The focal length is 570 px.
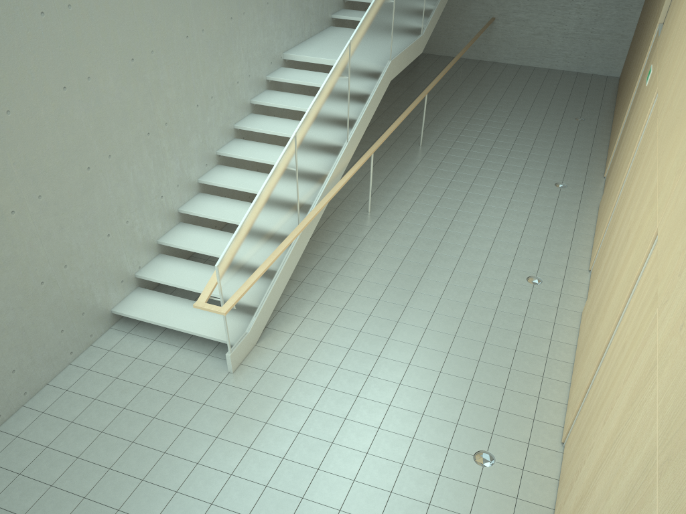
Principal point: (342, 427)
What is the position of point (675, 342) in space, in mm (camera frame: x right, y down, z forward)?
(1430, -365, 2446)

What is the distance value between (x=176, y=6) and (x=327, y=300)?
3.24 metres

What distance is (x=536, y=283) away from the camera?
686 cm

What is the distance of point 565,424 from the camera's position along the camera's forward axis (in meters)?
5.10

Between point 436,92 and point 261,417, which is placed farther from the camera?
point 436,92

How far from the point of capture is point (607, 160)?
30.1 feet

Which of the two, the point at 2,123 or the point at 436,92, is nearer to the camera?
the point at 2,123

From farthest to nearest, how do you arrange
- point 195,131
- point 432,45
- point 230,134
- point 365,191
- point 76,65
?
point 432,45, point 365,191, point 230,134, point 195,131, point 76,65

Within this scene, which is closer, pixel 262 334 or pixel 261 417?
pixel 261 417

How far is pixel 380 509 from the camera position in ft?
14.8

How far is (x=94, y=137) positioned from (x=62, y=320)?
5.54 ft

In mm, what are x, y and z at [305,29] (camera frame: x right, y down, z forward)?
(-551, -5798, 8282)

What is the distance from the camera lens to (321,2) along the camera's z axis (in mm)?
8532

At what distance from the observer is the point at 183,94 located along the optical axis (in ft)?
20.2

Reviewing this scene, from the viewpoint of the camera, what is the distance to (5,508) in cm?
446

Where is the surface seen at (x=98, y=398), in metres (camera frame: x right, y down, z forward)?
(-2.29, -0.27, 5.33)

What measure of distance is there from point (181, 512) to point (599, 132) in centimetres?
1036

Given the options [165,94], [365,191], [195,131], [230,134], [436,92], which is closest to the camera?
[165,94]

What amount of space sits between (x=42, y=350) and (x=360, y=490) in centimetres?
324

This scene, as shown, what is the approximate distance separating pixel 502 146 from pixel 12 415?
8.81m

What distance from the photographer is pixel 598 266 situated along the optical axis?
643cm

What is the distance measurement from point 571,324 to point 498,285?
1012 mm

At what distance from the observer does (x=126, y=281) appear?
6.12 metres
